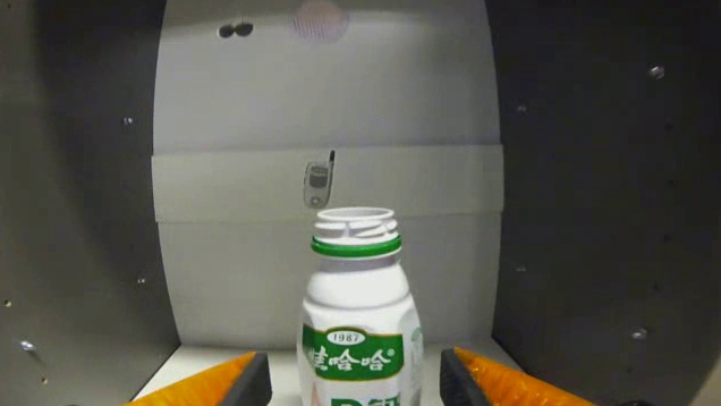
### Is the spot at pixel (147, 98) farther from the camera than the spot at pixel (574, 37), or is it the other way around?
spot at pixel (147, 98)

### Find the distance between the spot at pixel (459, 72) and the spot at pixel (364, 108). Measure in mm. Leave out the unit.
113

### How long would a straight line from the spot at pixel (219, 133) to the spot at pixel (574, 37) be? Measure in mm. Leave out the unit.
326

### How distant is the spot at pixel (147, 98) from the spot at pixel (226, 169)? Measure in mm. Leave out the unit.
122

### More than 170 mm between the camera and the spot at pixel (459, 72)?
yes

